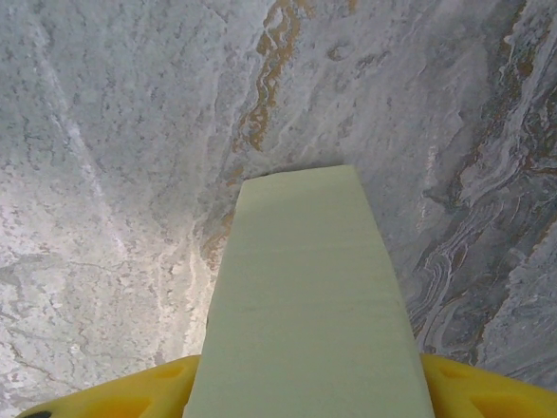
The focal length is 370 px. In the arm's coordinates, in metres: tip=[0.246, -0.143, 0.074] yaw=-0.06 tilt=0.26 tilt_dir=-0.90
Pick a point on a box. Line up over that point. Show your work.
Box: at (308, 323)
Where the gripper would land: (275, 225)
Offset right in the picture ~ -0.001 m
Offset up in the picture ~ 0.026 m, after correcting for the viewing angle (in raw pixels, the point is below the landing spot)
Picture right, in the arm's axes = (cos(yaw), sin(yaw)) = (cos(-0.06), sin(-0.06)) = (0.998, -0.060)
Picture up, in the arm's axes = (-sin(yaw), cos(yaw)) = (0.060, 0.998)
Move = offset right * picture right + offset up * picture up = -0.001 * (0.998, -0.060) + 0.026 * (0.060, 0.998) = (0.001, 0.026) m
Target = tip + move = (0.246, -0.143) + (0.001, 0.026) = (0.247, -0.117) m
Length of the move = sqrt(0.001**2 + 0.026**2) = 0.026 m
Lined up before the move (within 0.02 m)? 0.026 >= 0.02, so no
